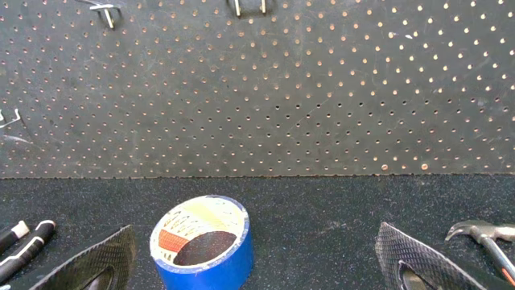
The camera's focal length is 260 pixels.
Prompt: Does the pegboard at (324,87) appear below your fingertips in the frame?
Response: no

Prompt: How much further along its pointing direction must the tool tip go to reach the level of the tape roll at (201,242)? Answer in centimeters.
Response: ~13.0 centimeters

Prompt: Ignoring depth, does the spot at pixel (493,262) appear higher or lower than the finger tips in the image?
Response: lower

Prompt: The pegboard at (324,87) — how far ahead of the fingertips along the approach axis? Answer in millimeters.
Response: ~237 millimeters

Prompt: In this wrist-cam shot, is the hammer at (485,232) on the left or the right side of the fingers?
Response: right

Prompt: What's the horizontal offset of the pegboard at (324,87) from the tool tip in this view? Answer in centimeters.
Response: right by 7.7 centimeters

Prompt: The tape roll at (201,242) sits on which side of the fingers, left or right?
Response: left

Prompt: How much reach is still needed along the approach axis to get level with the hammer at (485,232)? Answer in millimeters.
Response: ~113 millimeters

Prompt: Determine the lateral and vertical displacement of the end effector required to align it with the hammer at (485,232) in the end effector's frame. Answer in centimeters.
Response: right by 21.8 centimeters; down by 11.7 centimeters

